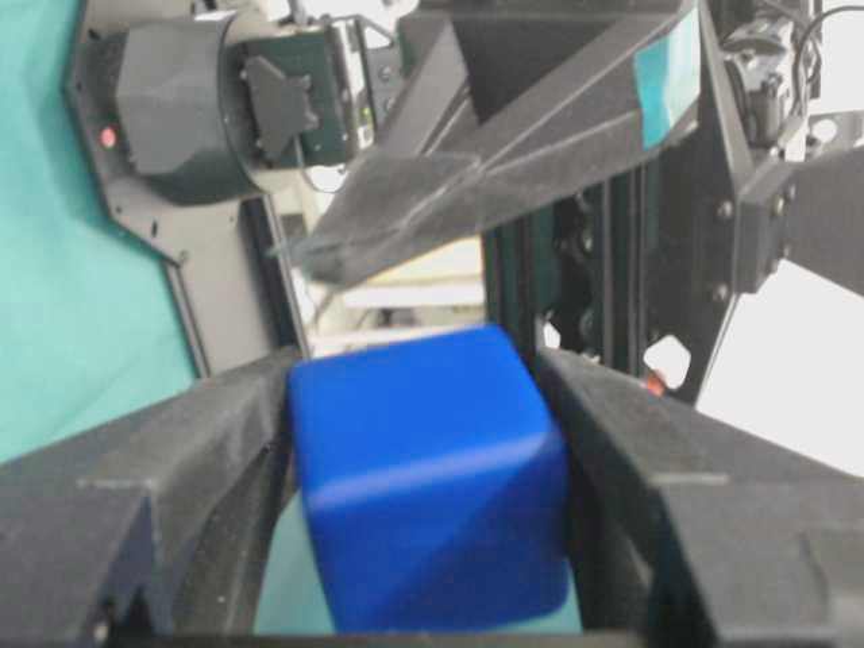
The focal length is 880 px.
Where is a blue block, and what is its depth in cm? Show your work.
Position in the image: (434, 462)
Edges: (307, 513), (565, 462)
Span in the image = √((565 − 307)² + (513 − 462)²) = 263 px
Actual span ≈ 3.8 cm
Distance from the camera = focal length × actual span ÷ span in the image = 880 × 3.8 ÷ 263 = 12.7 cm
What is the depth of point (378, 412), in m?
0.136
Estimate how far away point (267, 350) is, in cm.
73.7
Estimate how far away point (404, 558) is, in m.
0.131
